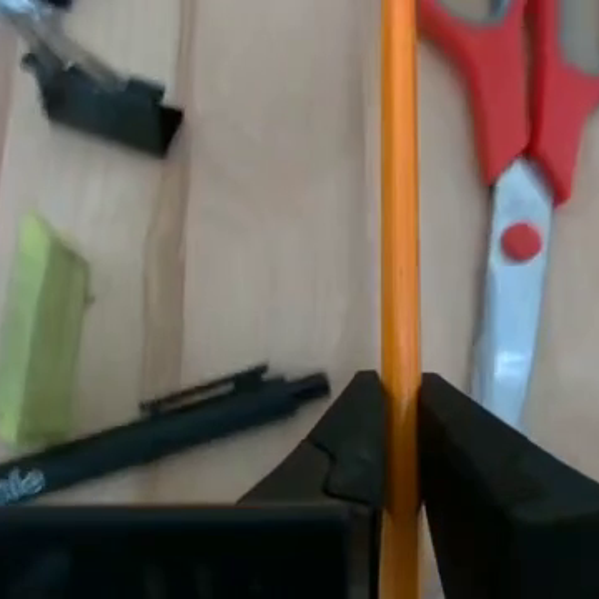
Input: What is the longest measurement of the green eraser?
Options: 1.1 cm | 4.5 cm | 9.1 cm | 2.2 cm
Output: 4.5 cm
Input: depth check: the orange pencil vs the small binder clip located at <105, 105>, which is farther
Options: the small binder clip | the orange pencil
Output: the small binder clip
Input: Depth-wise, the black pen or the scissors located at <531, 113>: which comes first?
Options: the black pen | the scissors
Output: the black pen
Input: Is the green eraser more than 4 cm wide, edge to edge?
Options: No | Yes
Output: No
